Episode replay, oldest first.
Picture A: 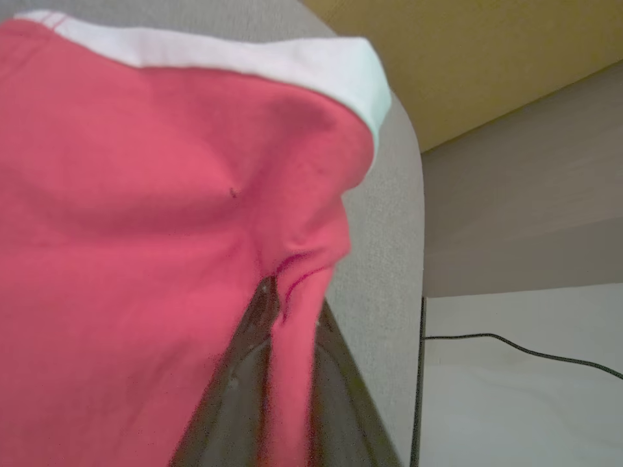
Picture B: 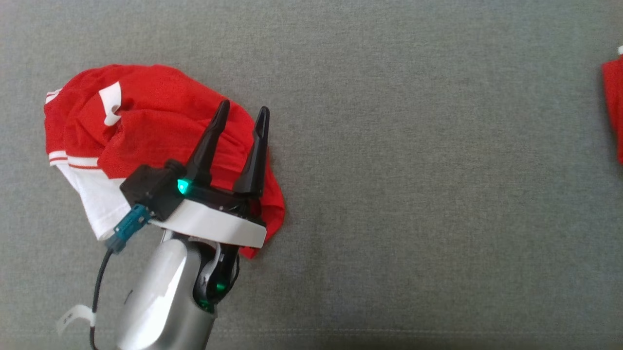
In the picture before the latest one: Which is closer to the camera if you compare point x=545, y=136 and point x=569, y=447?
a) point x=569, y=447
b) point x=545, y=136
b) point x=545, y=136
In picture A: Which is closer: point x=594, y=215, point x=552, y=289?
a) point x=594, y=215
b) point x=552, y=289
a) point x=594, y=215
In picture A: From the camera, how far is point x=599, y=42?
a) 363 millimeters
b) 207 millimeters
a) 363 millimeters
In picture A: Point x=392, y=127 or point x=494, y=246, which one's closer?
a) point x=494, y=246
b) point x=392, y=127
b) point x=392, y=127
